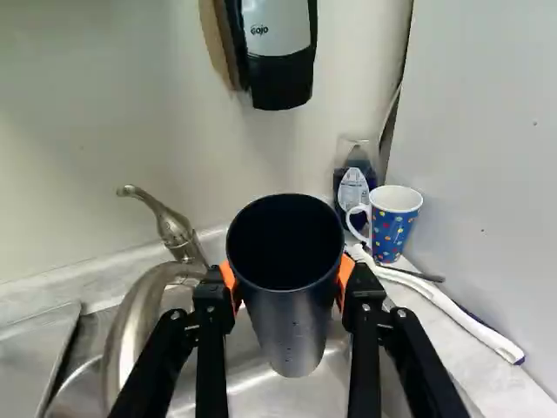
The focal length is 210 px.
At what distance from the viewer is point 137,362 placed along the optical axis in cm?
9.5

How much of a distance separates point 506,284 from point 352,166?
0.280 metres

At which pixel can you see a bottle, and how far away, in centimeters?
(356,185), 40.4 centimeters

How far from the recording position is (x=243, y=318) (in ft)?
1.331

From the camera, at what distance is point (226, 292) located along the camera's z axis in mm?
123

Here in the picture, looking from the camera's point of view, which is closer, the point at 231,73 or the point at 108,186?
the point at 231,73

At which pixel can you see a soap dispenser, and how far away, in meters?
(277, 52), 0.241 meters

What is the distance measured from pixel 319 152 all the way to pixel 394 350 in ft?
1.251

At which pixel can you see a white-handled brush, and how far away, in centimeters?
[452,312], 31.8 centimeters

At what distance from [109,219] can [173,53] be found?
0.994ft

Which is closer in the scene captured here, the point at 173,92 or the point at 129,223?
the point at 173,92

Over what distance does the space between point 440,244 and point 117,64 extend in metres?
0.555

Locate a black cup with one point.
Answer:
[293,326]

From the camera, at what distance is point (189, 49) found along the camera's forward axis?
28.5 centimetres

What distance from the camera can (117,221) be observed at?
384 mm

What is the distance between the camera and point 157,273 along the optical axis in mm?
221

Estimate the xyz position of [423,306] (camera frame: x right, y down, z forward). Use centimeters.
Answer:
(22.9, 15.1, 34.6)

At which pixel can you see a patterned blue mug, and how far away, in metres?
[393, 228], 0.361 metres

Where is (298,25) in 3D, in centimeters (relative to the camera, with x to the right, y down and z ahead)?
(1.3, -22.0, 23.4)

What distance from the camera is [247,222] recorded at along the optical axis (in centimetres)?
13.1

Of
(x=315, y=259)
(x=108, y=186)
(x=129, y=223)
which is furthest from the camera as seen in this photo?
(x=129, y=223)

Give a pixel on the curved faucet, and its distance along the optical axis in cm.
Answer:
(140,318), 17.4 cm

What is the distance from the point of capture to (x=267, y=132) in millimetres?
380
